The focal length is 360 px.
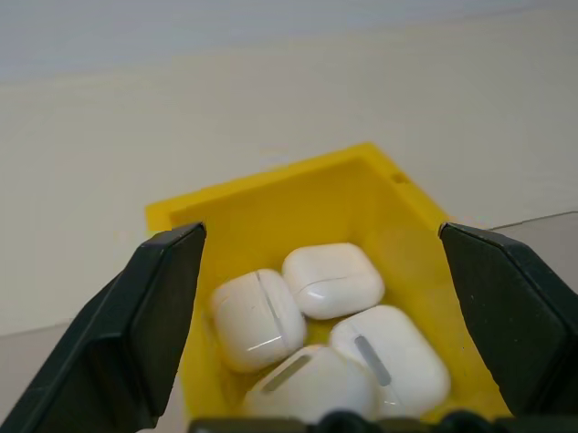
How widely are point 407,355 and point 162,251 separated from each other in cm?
12.7

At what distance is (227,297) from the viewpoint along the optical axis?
0.603 ft

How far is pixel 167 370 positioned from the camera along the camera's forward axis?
72 mm

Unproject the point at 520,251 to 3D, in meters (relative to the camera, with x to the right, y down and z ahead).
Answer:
(0.049, 0.007, 0.075)

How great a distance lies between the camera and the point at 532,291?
0.220 ft

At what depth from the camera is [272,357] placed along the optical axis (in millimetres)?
167

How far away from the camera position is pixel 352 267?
18.9 cm

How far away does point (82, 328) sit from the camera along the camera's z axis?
6.0 cm

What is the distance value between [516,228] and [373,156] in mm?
131

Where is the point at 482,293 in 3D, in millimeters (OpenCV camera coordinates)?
(45, 18, 83)

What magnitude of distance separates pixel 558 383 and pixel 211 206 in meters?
0.144

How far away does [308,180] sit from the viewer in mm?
190

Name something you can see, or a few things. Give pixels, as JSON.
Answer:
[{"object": "bin", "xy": [269, 202]}]

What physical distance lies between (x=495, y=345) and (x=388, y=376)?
85 mm

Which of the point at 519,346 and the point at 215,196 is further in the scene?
the point at 215,196

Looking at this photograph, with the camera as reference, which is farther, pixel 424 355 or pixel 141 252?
pixel 424 355

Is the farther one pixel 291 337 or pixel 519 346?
pixel 291 337

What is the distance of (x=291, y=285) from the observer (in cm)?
18.8
